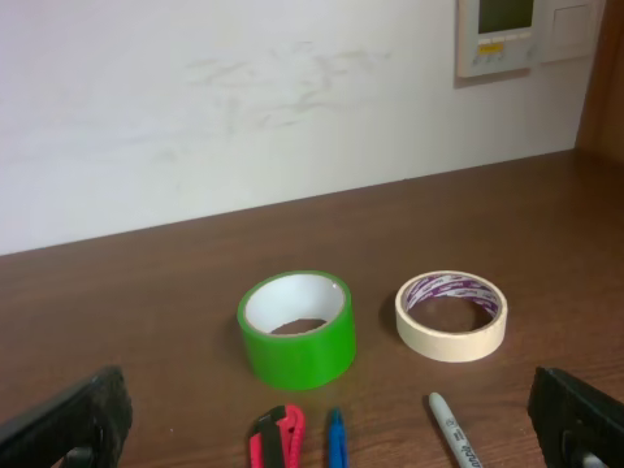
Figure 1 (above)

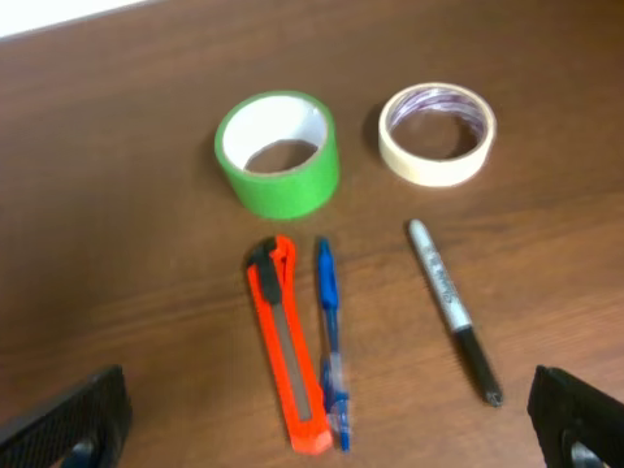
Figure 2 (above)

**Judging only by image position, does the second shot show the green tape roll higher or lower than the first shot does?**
higher

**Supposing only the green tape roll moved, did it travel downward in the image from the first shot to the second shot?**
no

